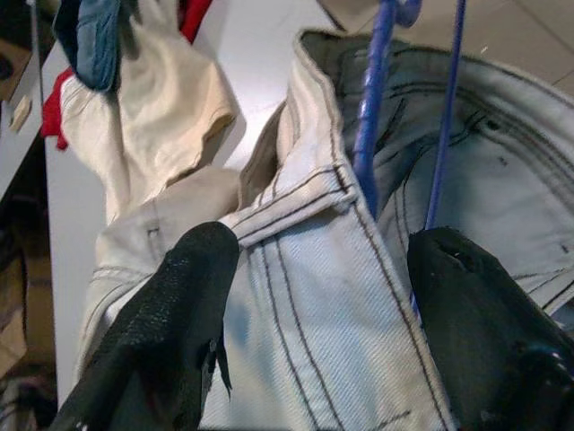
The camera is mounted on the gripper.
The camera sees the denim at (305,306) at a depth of 108 mm.
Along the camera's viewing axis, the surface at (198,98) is 417 mm out.
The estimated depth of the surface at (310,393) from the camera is 101 mm.
